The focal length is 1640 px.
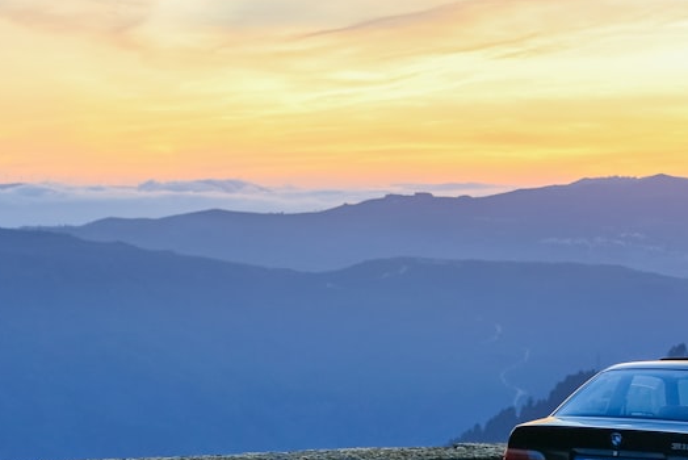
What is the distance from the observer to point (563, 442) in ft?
31.9

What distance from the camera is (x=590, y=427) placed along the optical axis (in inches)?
380

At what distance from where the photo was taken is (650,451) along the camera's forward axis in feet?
30.9

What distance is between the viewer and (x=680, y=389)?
10086mm

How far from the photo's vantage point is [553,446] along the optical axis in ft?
32.0

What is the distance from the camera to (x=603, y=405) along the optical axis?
10117mm

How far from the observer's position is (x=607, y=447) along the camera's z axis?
9540 millimetres

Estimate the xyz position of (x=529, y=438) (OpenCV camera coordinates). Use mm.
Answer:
(1116, 1251, 9835)

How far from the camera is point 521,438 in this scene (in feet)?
32.4

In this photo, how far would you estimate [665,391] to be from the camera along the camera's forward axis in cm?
1010

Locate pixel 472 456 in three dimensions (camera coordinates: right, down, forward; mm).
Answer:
(841, 1488, 10765)

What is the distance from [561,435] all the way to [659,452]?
2.04 feet

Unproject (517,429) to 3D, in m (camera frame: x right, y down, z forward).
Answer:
(1.04, 1.19, 9.82)
